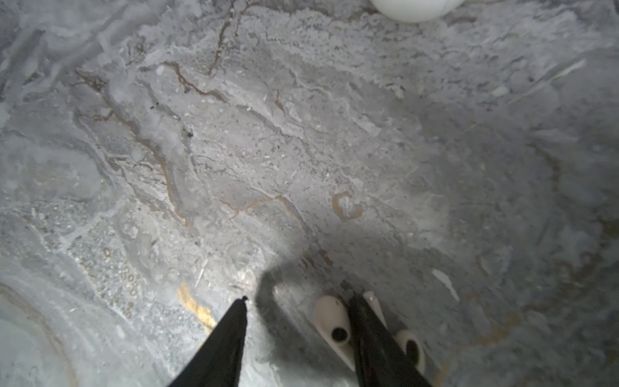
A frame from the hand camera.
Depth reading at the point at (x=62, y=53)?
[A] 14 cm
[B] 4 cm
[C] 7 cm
[A] 14 cm
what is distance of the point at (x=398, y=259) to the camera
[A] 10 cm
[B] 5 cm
[A] 10 cm
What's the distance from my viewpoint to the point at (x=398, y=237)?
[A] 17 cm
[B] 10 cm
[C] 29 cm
[B] 10 cm
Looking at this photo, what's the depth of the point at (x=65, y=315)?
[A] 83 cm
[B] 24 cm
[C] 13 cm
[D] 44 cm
[C] 13 cm
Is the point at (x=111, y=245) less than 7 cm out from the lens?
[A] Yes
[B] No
[B] No
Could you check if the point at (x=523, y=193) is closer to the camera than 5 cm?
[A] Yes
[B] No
[B] No
